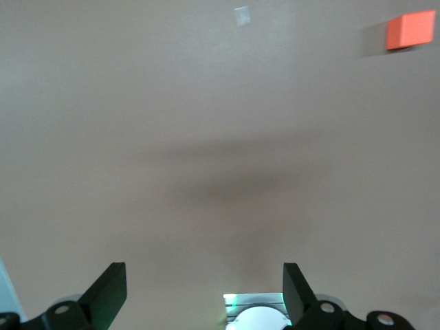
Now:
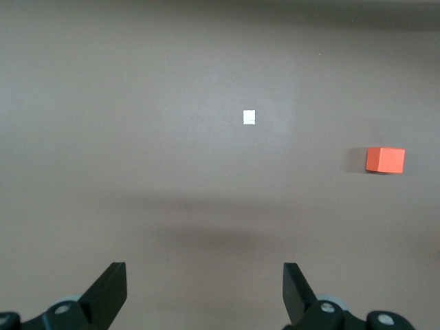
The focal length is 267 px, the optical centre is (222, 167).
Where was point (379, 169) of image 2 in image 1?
[402, 44]
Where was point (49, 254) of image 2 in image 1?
[82, 200]
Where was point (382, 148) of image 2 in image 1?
[405, 17]
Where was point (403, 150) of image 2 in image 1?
[431, 12]
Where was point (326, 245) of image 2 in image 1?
[348, 142]
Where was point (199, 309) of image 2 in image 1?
[230, 225]
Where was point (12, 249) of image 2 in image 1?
[50, 201]
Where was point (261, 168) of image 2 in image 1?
[266, 73]
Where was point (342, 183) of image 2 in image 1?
[360, 72]
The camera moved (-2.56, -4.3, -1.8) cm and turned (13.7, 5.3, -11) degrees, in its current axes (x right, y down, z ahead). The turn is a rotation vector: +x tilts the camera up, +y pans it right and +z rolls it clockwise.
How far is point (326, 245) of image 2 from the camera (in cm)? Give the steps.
Match in image 1: (348, 142)
Lens distortion: small
With the camera's turn undone = (348, 142) rotated by (-13.7, -5.3, 11) degrees = (317, 227)
Shift in y = 227 - 245 = -18 px
Pixels from centre = 227 - 167 = 60 px
Depth = (focal length * move down - pixels from centre * move ahead) / shift = (267 * (-4.3) - 60 * (-1.8)) / (-18) = (-1148.1 - (-108)) / (-18) = -1040.1 / (-18) = 57.8 cm
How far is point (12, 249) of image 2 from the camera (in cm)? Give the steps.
Match in image 1: (50, 201)
Lens distortion: small
With the camera's turn undone = (50, 201) rotated by (-13.7, -5.3, 11) degrees = (-7, 233)
Shift in x = -7 - 12 = -19 px
Pixels from centre = -7 - 222 = -229 px
Depth = (focal length * move right - pixels from centre * move ahead) / shift = (267 * (-2.56) - (-229) * (-1.8)) / (-19) = (-683.52 - 412.2) / (-19) = -1095.72 / (-19) = 57.7 cm
